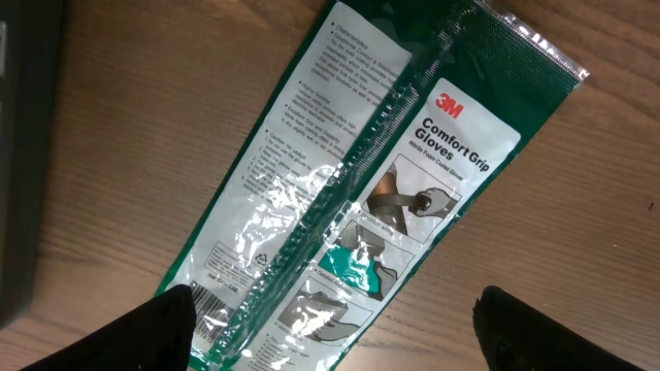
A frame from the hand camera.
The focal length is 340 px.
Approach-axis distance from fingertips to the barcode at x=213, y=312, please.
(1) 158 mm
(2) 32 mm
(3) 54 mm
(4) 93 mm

4

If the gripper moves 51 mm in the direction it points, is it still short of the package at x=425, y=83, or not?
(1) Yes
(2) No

1

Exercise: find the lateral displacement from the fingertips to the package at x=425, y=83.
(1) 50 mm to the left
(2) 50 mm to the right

2

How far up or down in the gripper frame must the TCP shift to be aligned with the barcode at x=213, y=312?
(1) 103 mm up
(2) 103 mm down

2

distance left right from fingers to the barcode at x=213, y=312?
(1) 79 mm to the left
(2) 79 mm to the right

1

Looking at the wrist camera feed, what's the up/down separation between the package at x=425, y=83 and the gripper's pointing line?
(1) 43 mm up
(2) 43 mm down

1

